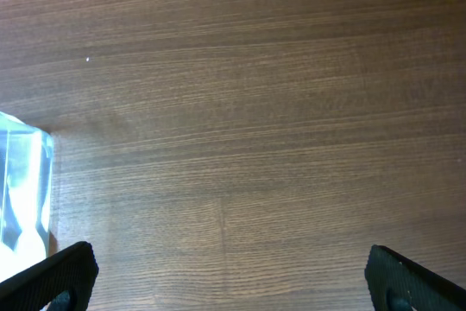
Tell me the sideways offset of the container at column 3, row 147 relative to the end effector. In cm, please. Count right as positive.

-25.4

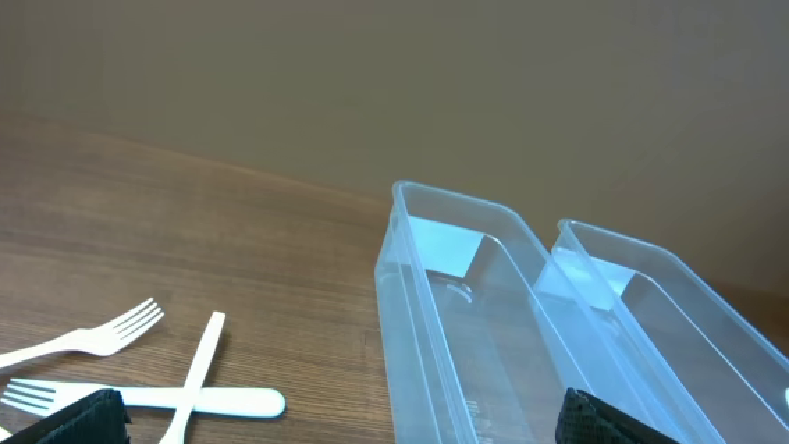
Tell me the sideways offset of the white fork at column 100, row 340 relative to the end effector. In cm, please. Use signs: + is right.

-16.4

